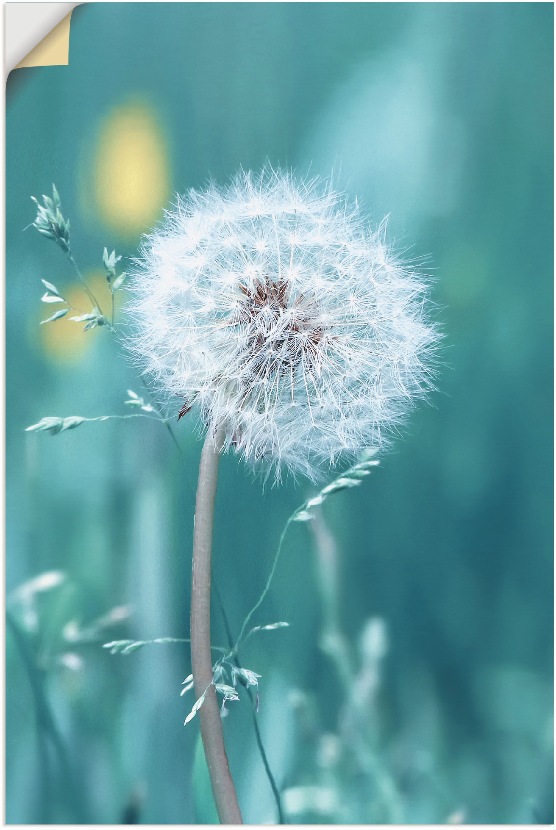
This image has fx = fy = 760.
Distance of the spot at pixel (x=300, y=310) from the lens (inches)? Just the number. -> 4.2
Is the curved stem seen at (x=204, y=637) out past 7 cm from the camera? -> yes
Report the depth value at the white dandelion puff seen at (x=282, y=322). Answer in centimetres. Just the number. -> 10.4
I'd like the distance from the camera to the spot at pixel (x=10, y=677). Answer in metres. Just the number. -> 0.118
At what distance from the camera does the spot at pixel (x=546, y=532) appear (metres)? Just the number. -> 0.117
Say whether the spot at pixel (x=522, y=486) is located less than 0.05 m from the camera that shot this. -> no
